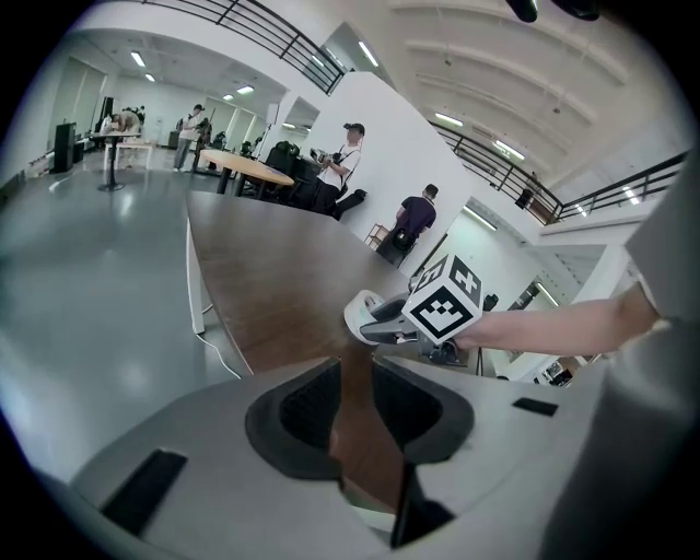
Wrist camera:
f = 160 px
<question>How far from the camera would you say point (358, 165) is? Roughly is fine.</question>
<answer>It's roughly 286 centimetres from the lens.</answer>
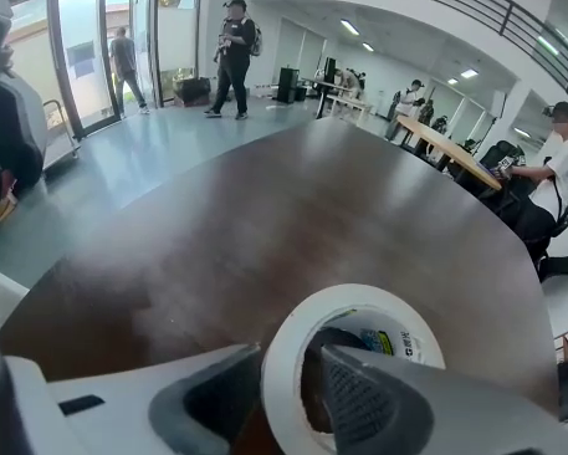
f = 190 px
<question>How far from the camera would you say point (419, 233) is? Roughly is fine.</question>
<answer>It's roughly 24 centimetres from the lens.</answer>
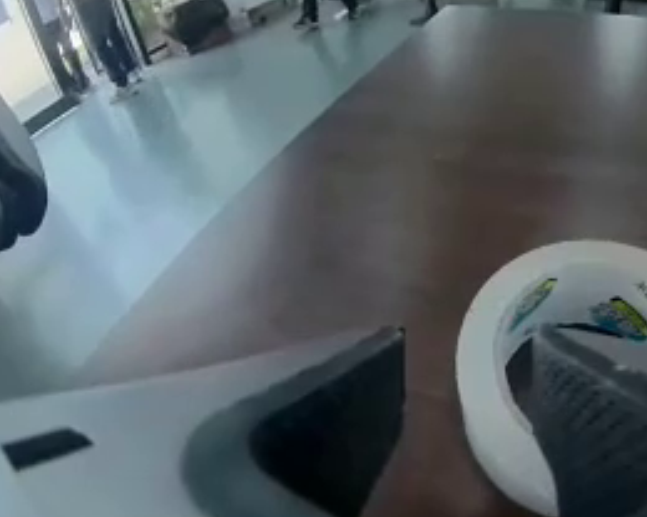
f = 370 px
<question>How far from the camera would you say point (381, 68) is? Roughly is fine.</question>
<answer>It's roughly 44 centimetres from the lens.</answer>
